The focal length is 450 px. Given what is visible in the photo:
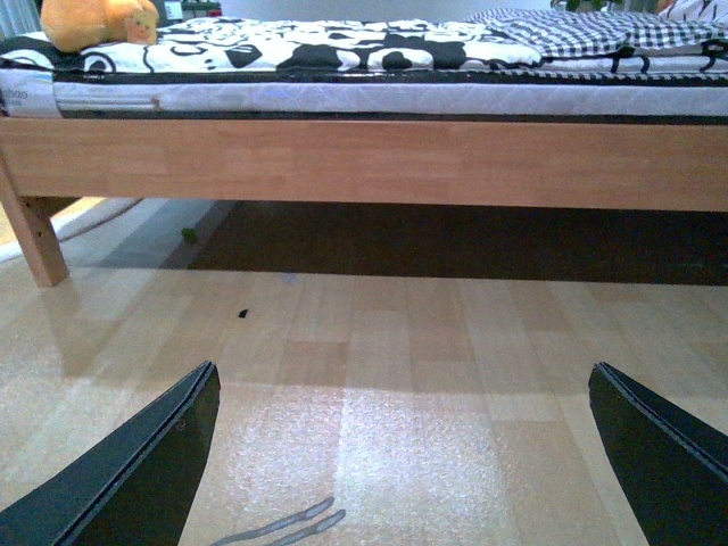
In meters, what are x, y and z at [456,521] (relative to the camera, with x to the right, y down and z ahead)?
(0.125, 0.330, 0.610)

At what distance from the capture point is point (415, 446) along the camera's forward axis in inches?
28.63

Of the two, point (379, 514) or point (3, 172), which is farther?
point (3, 172)

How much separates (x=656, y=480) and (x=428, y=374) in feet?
2.657

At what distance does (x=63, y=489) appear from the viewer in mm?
66

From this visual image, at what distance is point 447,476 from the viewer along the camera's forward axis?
675mm

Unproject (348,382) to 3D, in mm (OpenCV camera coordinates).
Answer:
(-29, 198, 857)

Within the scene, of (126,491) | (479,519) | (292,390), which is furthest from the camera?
(292,390)

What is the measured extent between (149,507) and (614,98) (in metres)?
1.009

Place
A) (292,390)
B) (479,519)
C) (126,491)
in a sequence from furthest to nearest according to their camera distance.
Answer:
(292,390)
(479,519)
(126,491)

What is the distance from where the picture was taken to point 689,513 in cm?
7.5

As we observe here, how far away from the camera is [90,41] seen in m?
1.001

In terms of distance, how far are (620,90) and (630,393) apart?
954 mm

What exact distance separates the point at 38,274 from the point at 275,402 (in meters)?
0.733

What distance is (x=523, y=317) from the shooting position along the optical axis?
1.019 m

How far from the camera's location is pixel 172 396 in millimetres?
87

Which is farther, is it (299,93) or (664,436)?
(299,93)

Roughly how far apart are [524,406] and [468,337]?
0.204 m

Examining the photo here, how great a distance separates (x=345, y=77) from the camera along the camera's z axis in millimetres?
877

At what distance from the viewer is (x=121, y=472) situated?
2.70 inches

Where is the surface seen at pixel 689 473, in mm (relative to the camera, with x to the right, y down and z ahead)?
(54, 32, 74)

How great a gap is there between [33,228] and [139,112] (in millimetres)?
401

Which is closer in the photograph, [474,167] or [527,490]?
[527,490]
